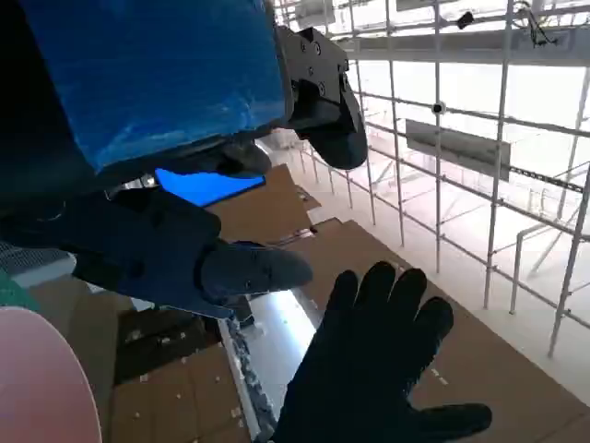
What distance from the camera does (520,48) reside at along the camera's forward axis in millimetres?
2051

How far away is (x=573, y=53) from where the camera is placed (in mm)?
1802

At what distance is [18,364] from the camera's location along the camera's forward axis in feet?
0.947

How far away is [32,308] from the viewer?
52.6 cm

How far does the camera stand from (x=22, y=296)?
50.7cm
